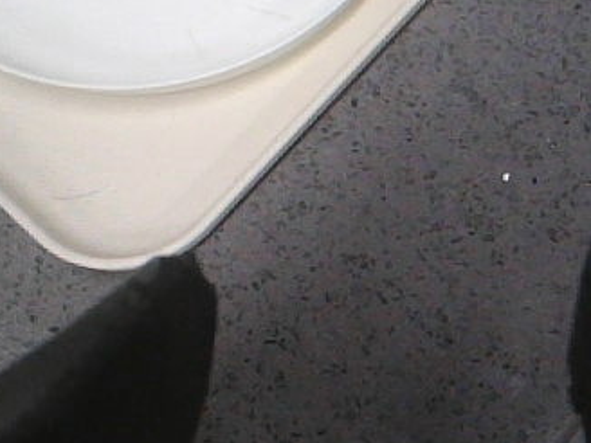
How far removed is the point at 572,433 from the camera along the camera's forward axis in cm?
24.2

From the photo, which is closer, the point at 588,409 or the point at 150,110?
the point at 588,409

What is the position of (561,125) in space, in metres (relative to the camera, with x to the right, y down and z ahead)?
(0.084, -0.030, 0.271)

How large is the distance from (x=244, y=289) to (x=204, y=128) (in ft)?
0.176

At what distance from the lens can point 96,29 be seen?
0.298 m

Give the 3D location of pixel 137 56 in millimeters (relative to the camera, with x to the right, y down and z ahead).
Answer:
(-51, -54, 292)

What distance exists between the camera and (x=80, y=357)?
9.2cm

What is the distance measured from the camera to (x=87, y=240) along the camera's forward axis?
0.276m

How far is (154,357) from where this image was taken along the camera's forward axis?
10.3 centimetres

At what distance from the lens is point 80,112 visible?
29.2 cm

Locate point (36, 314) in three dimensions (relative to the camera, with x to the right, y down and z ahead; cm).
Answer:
(-7.5, 2.6, 27.5)

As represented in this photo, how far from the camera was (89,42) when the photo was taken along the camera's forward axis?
296mm

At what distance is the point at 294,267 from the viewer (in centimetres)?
26.9

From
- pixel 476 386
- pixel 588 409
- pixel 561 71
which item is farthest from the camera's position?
pixel 561 71

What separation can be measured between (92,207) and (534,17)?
15.4 cm

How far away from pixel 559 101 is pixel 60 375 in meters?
0.219

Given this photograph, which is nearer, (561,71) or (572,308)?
(572,308)

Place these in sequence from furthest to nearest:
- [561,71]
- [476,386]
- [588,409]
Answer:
1. [561,71]
2. [476,386]
3. [588,409]

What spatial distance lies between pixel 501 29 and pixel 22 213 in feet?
0.524

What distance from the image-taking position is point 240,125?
11.15 inches

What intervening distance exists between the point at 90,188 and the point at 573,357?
195mm

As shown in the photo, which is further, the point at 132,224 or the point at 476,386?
the point at 132,224

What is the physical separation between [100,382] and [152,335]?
0.012 m
